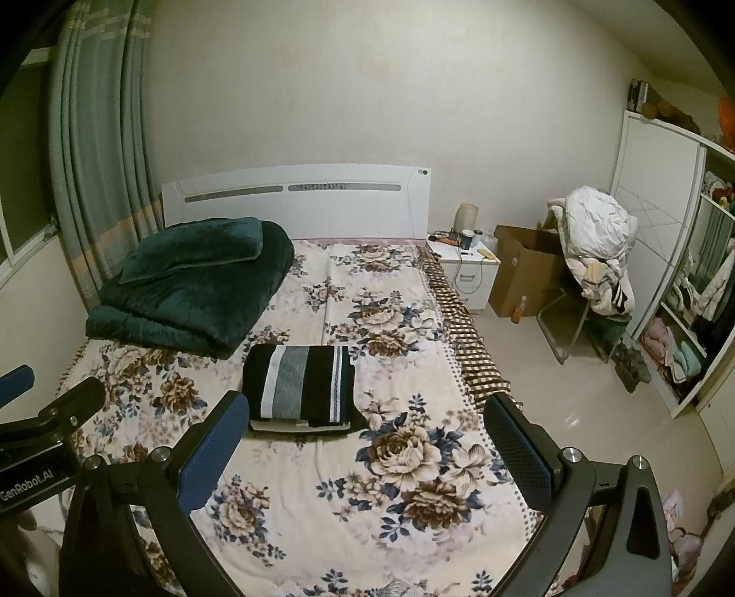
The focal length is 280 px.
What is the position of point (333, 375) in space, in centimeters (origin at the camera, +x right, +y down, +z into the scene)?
(-7.4, 15.8, 68.4)

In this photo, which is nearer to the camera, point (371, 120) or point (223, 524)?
point (223, 524)

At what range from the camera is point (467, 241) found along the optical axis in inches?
64.45

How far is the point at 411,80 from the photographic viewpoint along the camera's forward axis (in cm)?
121.3

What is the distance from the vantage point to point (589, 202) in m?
1.205

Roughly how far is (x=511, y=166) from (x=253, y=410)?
199.8cm

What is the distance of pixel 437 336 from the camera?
1.008 m

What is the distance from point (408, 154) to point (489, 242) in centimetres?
82.7

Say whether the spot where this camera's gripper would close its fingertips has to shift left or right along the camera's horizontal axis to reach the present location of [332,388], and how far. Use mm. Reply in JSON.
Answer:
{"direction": "left", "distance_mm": 77}

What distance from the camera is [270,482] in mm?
568

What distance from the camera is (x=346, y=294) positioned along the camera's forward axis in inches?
47.32

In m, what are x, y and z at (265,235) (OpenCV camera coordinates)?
(-0.456, -0.353, 1.223)

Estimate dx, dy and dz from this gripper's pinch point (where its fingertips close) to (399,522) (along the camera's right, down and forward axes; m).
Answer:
(0.079, 0.441, 0.378)

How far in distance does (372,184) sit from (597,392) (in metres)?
1.971

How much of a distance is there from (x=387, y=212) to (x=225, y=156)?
3.510 ft

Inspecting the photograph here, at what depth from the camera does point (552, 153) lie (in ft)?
4.791

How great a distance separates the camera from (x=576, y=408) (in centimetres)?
124.8

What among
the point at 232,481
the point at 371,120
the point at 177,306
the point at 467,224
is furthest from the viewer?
the point at 467,224

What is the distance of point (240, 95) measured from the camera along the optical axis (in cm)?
116.4

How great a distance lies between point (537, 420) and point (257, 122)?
226.9 centimetres

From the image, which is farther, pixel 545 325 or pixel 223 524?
pixel 545 325

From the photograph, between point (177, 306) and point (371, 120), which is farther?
point (371, 120)

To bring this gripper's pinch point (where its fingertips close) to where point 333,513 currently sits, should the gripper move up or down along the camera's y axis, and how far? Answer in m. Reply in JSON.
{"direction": "down", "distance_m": 0.421}

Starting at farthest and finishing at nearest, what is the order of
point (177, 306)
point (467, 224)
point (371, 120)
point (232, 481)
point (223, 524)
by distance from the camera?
1. point (467, 224)
2. point (371, 120)
3. point (177, 306)
4. point (232, 481)
5. point (223, 524)

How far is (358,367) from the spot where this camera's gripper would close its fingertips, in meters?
0.770

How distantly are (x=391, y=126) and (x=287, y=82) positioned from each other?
0.670m

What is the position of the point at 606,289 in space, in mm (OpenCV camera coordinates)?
(1340, -124, 1129)
